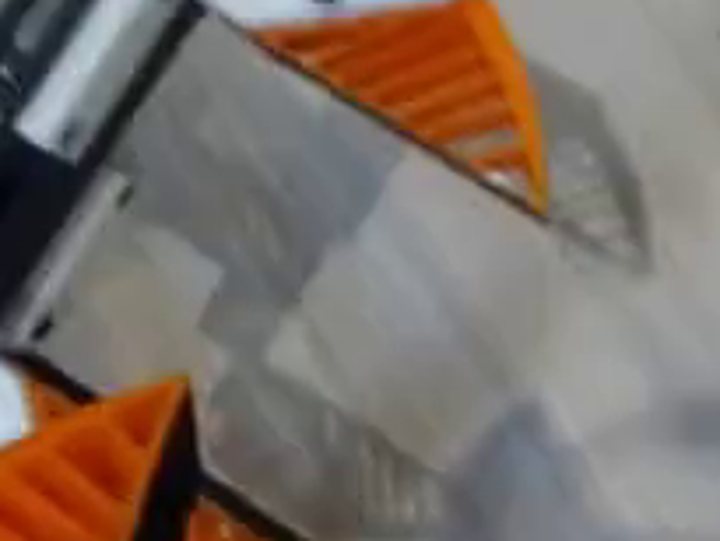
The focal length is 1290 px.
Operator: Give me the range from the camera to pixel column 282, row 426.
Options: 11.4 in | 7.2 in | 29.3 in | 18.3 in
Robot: 18.3 in
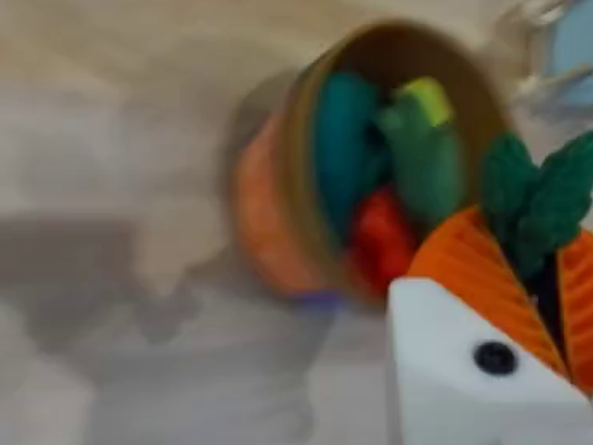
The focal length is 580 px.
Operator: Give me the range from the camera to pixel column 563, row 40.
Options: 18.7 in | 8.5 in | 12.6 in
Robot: 18.7 in
